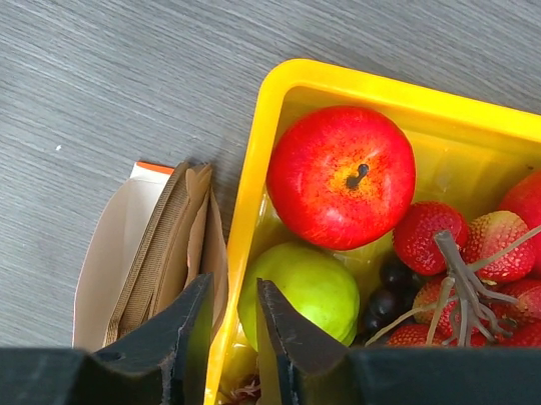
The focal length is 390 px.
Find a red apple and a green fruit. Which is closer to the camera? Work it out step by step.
Red apple: at (342, 174), depth: about 18.9 cm
Green fruit: at (315, 282), depth: about 21.0 cm
Comparison: 18.9 < 21.0
Answer: red apple
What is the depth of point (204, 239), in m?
0.213
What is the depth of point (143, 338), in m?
0.087
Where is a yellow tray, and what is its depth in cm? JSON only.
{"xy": [475, 147], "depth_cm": 24.6}
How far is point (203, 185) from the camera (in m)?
0.223
